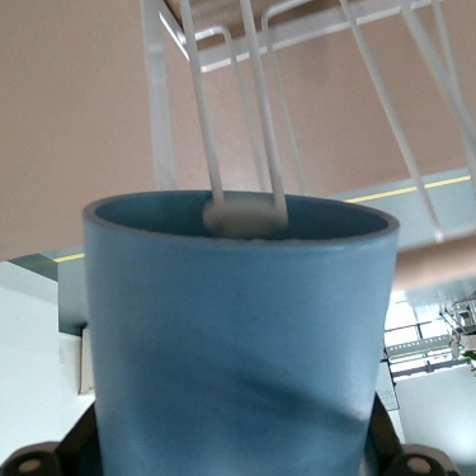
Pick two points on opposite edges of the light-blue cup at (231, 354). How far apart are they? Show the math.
Physical size ~ 6.3 cm
Endpoints: (93, 354), (381, 354)
Size in the image = 381 - 93 = 288 px
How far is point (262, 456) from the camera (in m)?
0.096
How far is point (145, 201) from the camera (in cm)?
14.1
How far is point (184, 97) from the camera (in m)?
0.322
